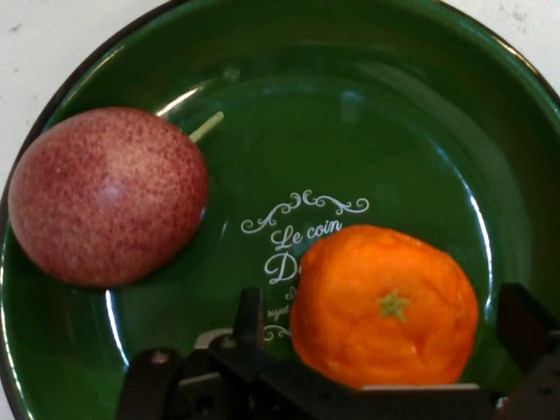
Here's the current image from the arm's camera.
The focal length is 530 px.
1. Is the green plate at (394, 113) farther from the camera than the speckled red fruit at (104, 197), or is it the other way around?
the green plate
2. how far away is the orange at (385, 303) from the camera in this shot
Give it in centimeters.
about 16.9 cm
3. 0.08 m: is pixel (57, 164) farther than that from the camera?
yes
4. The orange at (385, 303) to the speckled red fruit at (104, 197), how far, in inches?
about 3.7 in
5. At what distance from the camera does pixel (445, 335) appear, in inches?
about 6.6 in
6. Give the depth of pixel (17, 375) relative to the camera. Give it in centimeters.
about 18.6 cm
